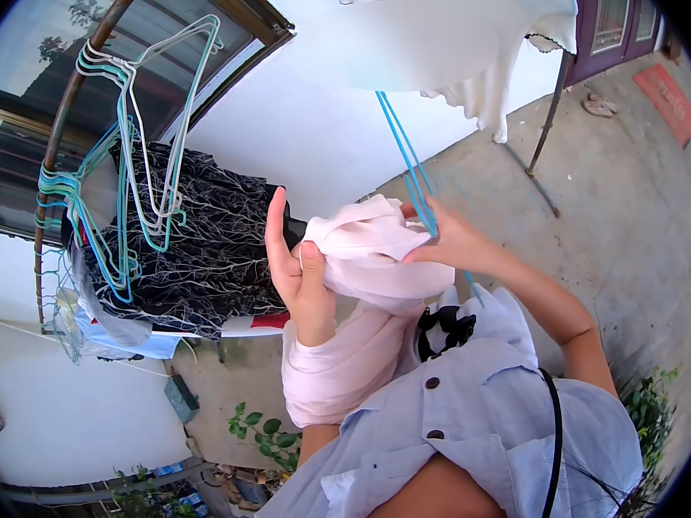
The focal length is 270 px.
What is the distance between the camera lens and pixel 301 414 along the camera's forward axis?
0.324 meters

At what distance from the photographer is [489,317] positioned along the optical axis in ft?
1.314

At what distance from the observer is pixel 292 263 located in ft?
0.748

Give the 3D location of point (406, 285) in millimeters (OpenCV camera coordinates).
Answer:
(83, 36, 356)

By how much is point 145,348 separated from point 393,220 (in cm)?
81.7

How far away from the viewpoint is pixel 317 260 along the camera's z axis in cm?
22.4

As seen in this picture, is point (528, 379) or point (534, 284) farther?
point (534, 284)

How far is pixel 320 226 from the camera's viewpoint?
210 millimetres

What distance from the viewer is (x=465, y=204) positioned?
1.324m

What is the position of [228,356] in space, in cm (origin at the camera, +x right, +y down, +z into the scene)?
(-93.5, 79.4, 189.8)

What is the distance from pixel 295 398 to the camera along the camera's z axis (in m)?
0.321

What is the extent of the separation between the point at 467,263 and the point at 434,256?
40 millimetres

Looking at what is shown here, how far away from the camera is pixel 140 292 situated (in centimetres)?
36.2

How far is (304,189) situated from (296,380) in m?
0.886

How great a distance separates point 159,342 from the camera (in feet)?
2.037

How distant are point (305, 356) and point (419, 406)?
137mm

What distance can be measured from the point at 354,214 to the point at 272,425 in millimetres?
948

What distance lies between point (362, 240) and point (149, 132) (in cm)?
117.2

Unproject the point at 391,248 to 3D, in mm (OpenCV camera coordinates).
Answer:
(43, -10, 243)
